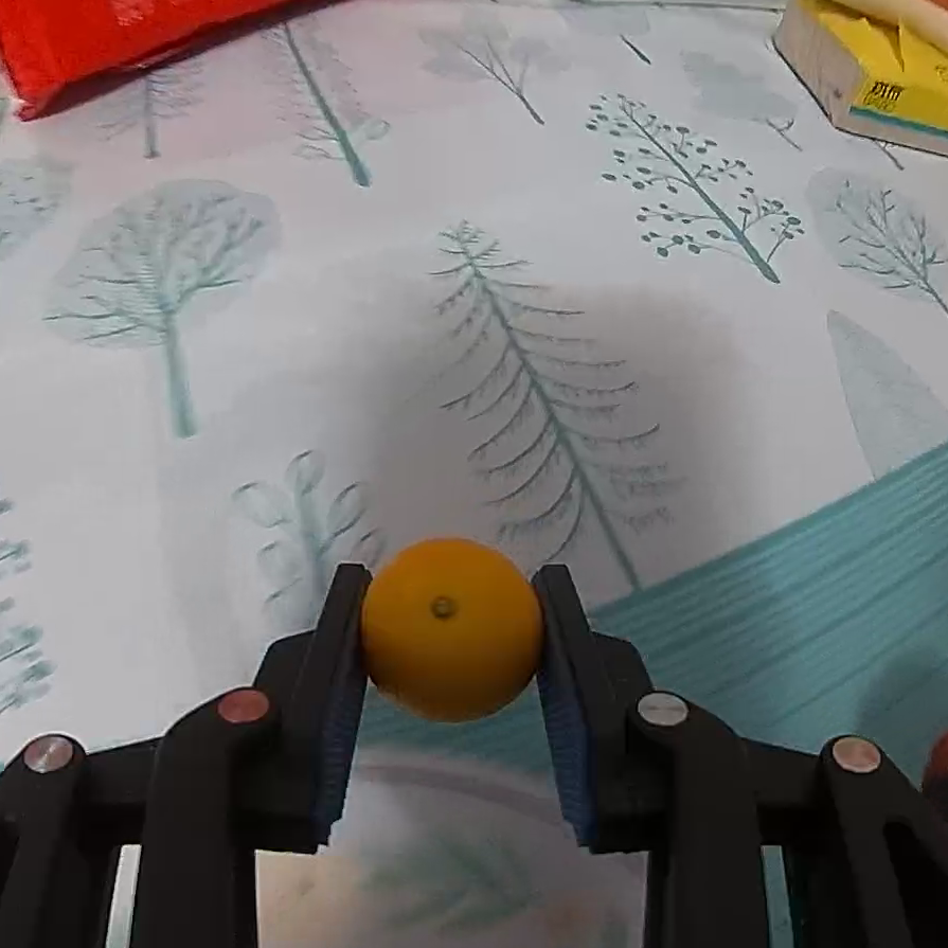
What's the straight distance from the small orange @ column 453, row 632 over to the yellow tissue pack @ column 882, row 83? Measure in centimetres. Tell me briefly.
About 36.7 cm.
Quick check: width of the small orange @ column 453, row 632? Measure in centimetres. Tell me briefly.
2.8 cm, roughly.
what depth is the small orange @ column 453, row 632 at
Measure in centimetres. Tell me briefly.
About 9.1 cm.
